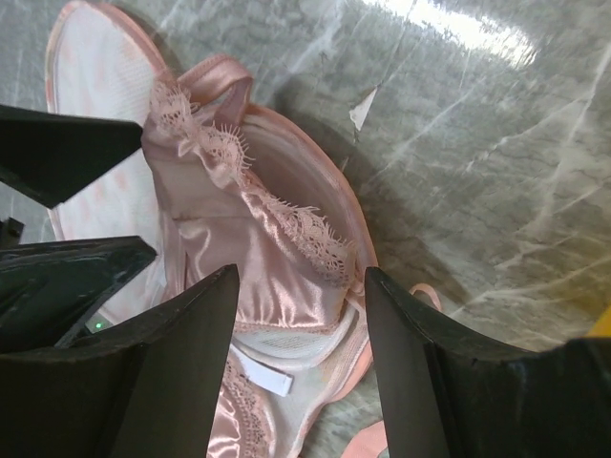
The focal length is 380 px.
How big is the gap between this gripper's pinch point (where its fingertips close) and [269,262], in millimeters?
51

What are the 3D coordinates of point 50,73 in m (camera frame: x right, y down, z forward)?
(-0.236, -0.137, 0.333)

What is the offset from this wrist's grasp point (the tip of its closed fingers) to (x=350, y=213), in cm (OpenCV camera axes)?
(2.2, -2.5, 1.7)

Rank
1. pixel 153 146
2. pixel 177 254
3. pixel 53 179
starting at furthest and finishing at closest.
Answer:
pixel 177 254 → pixel 53 179 → pixel 153 146

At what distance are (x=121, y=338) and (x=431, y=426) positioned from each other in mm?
63

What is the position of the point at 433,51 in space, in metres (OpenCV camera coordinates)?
(0.051, -0.074, 0.157)

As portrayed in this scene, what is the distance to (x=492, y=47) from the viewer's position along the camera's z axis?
0.473 ft

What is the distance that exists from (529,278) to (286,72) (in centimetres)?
15.6

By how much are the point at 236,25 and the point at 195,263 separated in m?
0.142

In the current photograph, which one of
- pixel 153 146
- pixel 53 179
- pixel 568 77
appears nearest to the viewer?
pixel 568 77

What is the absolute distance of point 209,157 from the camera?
16.5 cm

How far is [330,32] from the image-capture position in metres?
0.180

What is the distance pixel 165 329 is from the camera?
0.272ft

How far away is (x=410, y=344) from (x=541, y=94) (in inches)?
4.61

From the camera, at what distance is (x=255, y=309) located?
0.715 feet

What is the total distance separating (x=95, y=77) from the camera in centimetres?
29.9

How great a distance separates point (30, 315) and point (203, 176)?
0.293 feet

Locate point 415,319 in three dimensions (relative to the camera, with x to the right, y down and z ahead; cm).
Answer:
(2.5, 2.2, 9.0)

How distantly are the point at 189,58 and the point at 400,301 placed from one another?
0.213m

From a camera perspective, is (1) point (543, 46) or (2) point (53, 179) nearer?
(1) point (543, 46)

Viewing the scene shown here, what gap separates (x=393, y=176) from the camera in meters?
0.183

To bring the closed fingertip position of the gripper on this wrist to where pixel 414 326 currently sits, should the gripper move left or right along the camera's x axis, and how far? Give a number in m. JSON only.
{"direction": "right", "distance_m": 0.028}

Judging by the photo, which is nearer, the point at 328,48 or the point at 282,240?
the point at 282,240

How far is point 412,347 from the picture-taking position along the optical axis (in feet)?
0.250

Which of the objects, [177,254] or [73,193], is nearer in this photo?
[73,193]

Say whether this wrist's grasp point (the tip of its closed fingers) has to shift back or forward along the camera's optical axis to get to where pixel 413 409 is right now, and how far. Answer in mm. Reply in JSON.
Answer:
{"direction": "back", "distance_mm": 75}

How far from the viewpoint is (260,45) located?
205 millimetres
